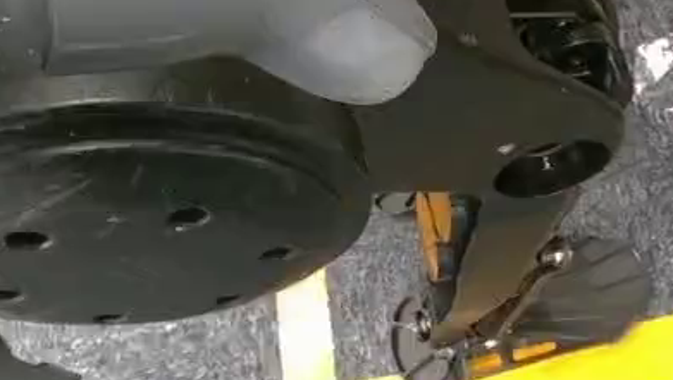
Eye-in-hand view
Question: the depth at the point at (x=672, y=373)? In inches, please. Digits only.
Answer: 22.6

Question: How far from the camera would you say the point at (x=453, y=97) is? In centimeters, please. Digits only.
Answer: 22.9

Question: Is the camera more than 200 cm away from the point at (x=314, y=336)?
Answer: no

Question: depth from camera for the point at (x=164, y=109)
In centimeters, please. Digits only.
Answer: 14.4

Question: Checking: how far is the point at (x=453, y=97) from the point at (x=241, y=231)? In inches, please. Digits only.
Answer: 3.5

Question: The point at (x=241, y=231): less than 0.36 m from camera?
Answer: yes

